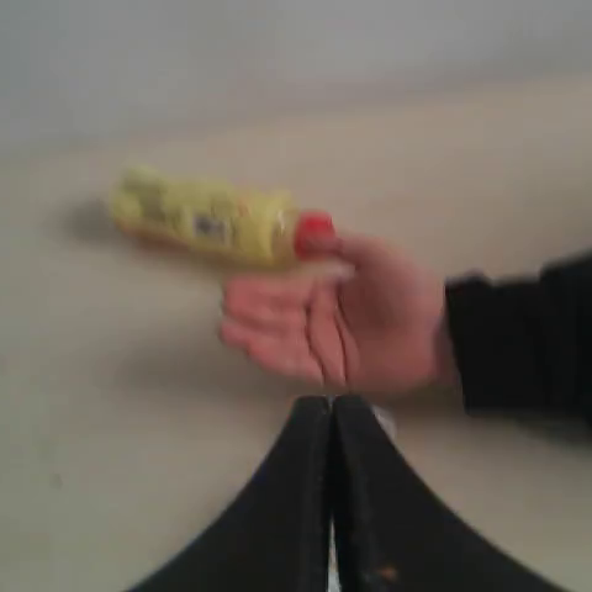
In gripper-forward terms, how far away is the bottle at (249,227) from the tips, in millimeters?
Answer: Around 355 millimeters
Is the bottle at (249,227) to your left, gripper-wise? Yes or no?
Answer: Yes
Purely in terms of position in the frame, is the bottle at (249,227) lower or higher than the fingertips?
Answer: Higher
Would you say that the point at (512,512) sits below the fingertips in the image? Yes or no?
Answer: Yes
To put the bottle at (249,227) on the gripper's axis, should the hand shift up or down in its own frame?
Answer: Down
